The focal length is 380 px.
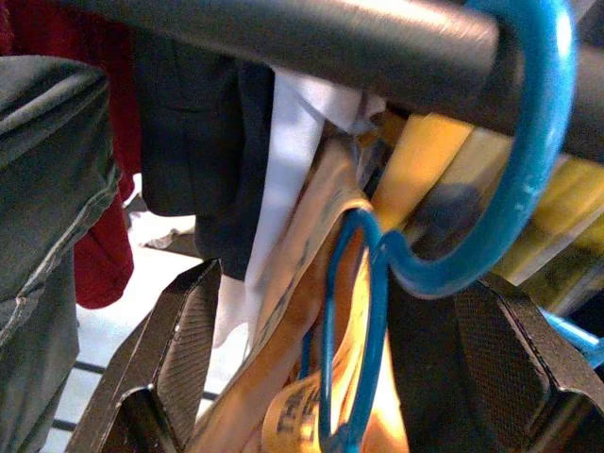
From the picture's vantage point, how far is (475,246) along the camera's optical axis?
63 mm

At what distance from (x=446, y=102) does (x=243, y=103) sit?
16.8cm

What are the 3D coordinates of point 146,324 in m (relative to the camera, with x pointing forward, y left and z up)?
(0.079, 0.033, -0.021)

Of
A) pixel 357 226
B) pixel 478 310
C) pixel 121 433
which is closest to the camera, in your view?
pixel 121 433

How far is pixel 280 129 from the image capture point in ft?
0.704

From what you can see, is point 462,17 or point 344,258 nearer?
point 462,17

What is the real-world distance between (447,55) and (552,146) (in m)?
0.031

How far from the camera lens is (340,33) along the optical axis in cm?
8.1

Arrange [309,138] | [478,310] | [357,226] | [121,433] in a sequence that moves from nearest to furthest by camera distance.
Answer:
1. [121,433]
2. [478,310]
3. [357,226]
4. [309,138]

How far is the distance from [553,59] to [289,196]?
181 millimetres

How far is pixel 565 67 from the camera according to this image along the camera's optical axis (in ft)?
0.209

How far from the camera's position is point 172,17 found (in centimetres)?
8.6

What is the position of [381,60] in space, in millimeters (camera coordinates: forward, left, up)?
(84, -17, 35)

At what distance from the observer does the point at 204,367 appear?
0.303 feet

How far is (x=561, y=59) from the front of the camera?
6.4 cm

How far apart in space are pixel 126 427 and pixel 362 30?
0.292 ft

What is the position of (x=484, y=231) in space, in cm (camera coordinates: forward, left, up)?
(6.2, -3.0, -0.2)

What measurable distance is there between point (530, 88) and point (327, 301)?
0.334 feet

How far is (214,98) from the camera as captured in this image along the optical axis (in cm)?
22.7

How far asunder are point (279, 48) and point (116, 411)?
0.078 metres

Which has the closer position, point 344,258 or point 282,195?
point 344,258

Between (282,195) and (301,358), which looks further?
(282,195)

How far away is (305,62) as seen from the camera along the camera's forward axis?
8.8 centimetres
